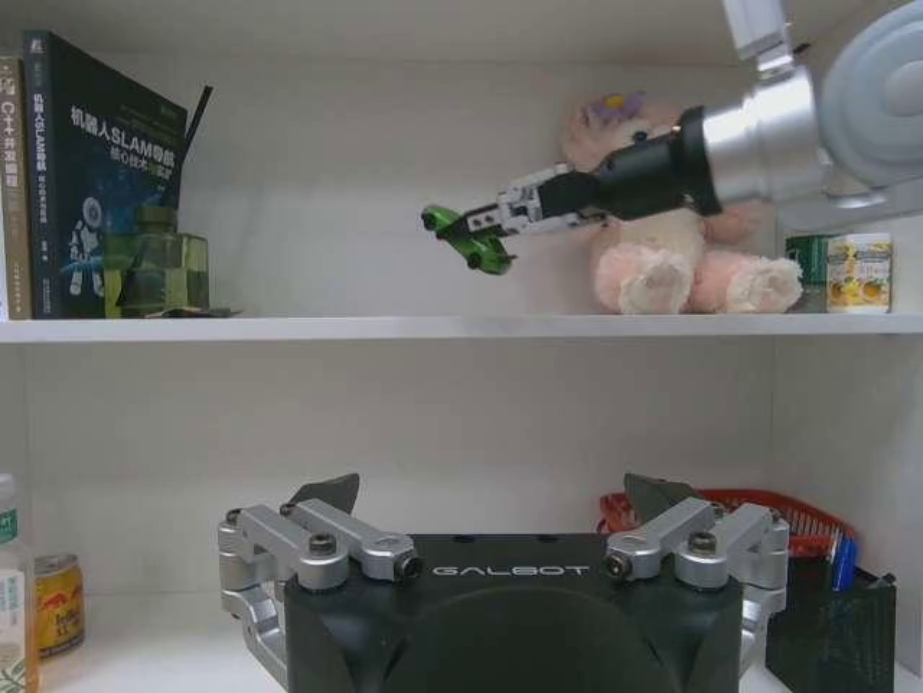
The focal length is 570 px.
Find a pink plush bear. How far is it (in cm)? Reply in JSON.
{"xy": [655, 266], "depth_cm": 51.3}
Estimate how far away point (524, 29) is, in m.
0.629
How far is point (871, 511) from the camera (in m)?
0.590
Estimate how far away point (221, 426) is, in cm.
71.3
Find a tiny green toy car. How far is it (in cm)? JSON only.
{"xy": [482, 249], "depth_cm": 43.7}
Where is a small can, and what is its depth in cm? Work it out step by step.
Pixel: (59, 578)
Edges: (59, 555), (61, 651)
Apparent span = sqrt((61 - 59)^2 + (651 - 555)^2) = 96 px
Real span: about 9.6 cm
Depth = focal length * real span / apparent span = 570 * 9.6 / 96 = 57.0 cm
